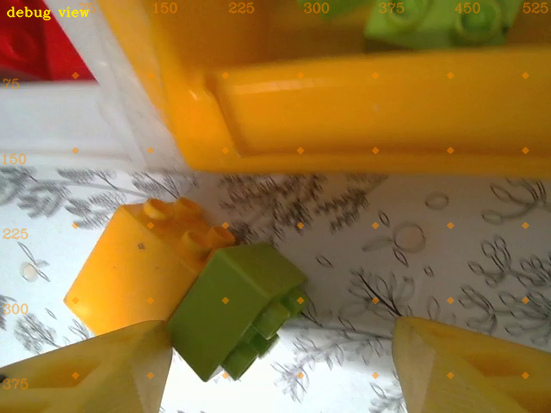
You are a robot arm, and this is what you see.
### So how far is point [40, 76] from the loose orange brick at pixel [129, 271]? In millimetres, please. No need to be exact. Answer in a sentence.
A string stretched from point [40, 76] to the loose orange brick at pixel [129, 271] would measure 78 millimetres.

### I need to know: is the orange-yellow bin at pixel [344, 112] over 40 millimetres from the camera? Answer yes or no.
Yes.

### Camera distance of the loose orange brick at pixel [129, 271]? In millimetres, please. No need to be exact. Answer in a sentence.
The loose orange brick at pixel [129, 271] sits 96 millimetres from the camera.

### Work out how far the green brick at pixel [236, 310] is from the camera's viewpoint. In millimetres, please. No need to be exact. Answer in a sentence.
The green brick at pixel [236, 310] has a depth from the camera of 88 millimetres.

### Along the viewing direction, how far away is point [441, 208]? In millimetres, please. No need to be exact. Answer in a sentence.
The distance between the lens and point [441, 208] is 101 millimetres.

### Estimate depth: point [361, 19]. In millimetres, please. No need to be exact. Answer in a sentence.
Point [361, 19] has a depth from the camera of 101 millimetres.

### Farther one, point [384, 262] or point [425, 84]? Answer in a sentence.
Looking at point [384, 262] and point [425, 84], the one further back is point [384, 262].

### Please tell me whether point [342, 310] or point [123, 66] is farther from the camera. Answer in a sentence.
When point [342, 310] and point [123, 66] are compared by camera distance, the farther is point [342, 310].

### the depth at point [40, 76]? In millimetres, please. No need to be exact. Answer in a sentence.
From where the picture was taken, point [40, 76] is about 116 millimetres away.

